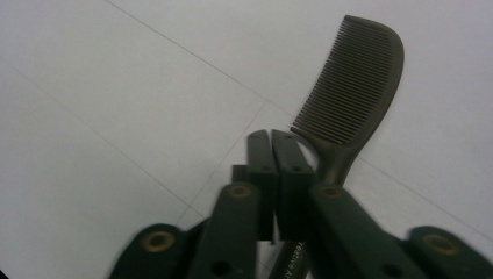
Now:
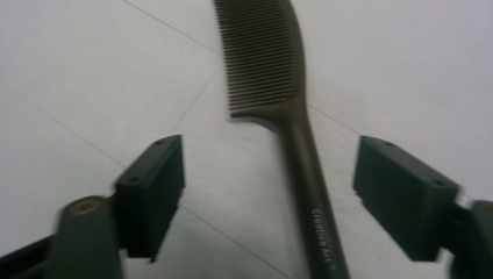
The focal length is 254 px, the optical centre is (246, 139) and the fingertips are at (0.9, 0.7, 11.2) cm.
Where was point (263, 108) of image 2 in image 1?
[318, 139]
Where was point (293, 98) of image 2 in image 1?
[346, 146]
